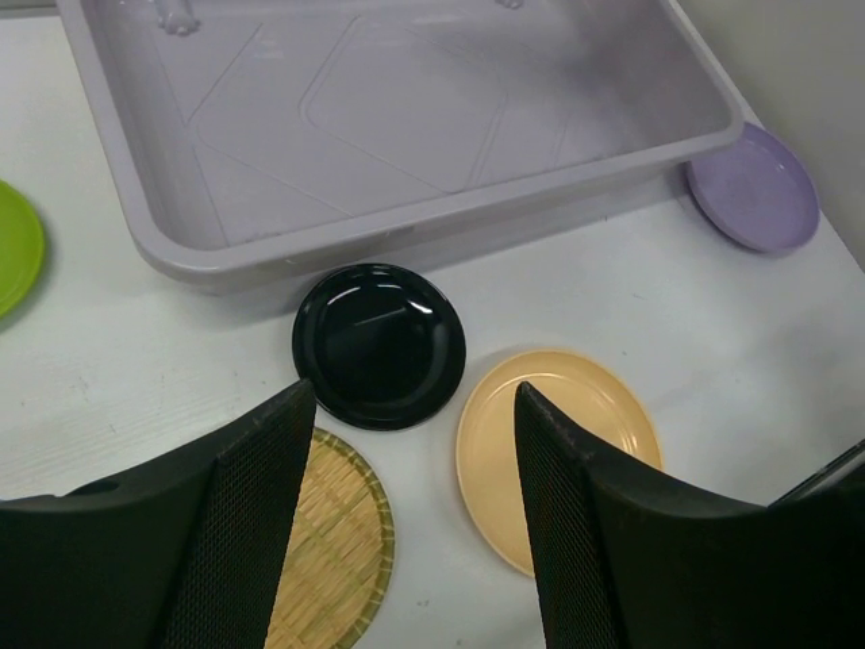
<question>Based on the photo, which is farther from the gripper's fingertips: the woven plate near [338, 568] or the green plate near [22, 237]?</question>
<answer>The green plate.</answer>
<question>so is the black plate near [380, 338] within 20cm of the fingertips in a straight line or what?</question>
<answer>No.</answer>
